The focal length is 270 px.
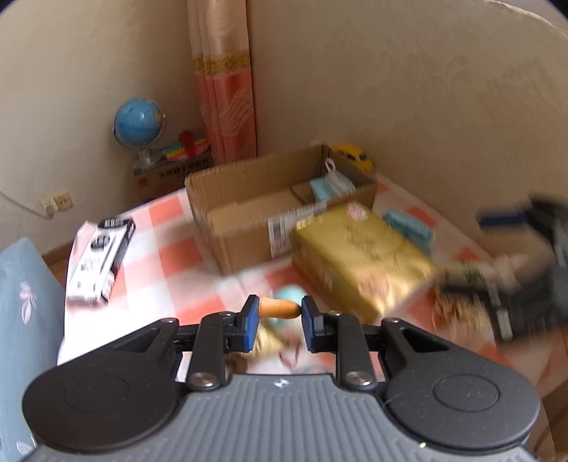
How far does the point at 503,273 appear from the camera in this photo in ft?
0.81

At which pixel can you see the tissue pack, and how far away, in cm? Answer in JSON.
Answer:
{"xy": [358, 263], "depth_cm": 23.6}

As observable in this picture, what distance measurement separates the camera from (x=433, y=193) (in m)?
0.39

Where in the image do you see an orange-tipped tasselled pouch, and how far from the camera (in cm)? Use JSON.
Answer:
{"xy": [278, 308], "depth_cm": 15.1}

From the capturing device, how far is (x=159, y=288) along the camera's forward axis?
29.7cm

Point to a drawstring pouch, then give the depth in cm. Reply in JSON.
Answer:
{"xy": [458, 306], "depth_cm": 22.1}

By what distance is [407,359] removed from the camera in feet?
0.20

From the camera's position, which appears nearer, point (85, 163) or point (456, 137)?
point (456, 137)

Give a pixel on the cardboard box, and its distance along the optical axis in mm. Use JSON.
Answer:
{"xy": [248, 210], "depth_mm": 392}

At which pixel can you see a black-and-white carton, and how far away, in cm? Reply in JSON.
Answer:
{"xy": [99, 256], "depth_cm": 30.9}

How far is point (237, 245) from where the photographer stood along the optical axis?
27.7 cm

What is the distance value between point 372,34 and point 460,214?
345 mm

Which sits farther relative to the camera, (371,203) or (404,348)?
(371,203)

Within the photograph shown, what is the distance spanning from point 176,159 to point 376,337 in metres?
1.04

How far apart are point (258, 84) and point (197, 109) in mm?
467

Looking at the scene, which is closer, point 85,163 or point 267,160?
point 267,160

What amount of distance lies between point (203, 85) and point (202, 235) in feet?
2.25

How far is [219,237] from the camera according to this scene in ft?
0.85

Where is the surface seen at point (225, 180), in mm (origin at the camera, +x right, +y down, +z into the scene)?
(-80, -84, 370)

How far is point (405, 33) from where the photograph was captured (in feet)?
0.95

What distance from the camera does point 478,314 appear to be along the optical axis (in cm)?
24.1

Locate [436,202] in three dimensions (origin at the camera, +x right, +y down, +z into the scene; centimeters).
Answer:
(26.3, -6.2, 39.0)
